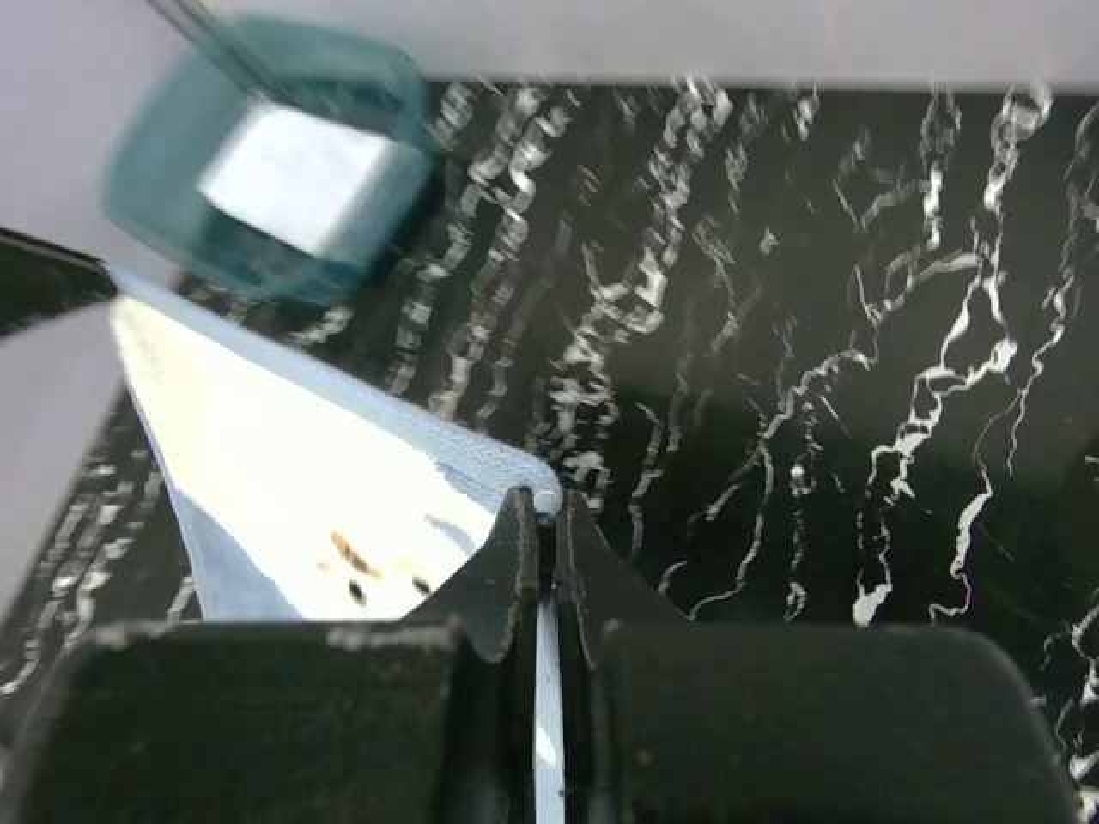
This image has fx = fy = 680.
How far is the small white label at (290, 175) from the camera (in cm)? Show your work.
Real size ≈ 12.7 cm
Edges: (263, 230), (319, 118)
Size in the image = √((319 - 263)² + (230 - 118)²) = 125 px
Depth = focal length × real size / size in the image = 680 × 12.7 / 125 = 69.1 cm
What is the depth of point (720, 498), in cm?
41.7
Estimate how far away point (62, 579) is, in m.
0.633
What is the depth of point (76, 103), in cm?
63.8
